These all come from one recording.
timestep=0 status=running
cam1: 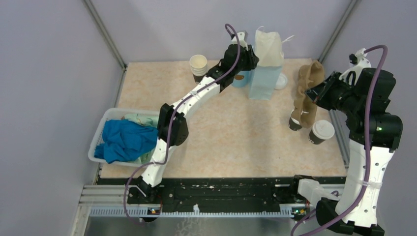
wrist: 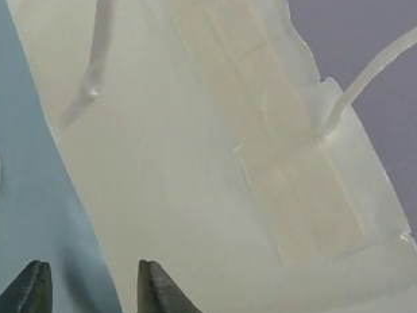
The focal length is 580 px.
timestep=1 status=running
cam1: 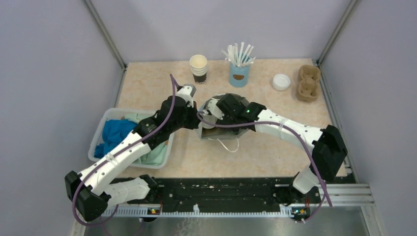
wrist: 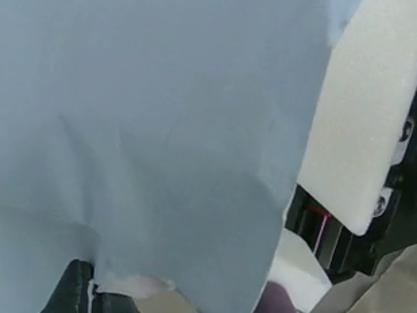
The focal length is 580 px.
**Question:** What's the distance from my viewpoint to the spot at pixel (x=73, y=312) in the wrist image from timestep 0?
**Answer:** 14.1 centimeters.

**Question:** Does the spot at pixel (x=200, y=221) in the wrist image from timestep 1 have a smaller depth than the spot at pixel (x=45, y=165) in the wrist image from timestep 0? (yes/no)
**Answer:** Yes.

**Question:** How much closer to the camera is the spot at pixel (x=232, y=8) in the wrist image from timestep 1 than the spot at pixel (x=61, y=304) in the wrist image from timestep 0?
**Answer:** 3.3 centimeters.

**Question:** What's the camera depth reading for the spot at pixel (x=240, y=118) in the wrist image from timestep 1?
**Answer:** 10.8 centimeters.

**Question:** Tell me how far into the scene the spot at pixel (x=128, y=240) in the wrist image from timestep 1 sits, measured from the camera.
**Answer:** 12.2 centimeters.

